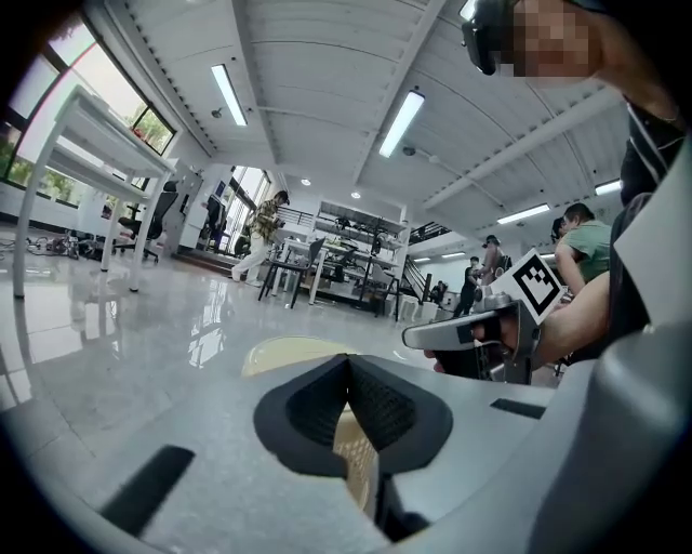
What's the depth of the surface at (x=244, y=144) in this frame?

About 2.86 m.

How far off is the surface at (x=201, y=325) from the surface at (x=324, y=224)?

About 2.78 m.

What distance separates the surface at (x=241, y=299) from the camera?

About 1.40 m.

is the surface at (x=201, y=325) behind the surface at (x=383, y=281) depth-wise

No.

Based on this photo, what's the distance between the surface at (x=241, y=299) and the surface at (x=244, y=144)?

About 3.82 m.

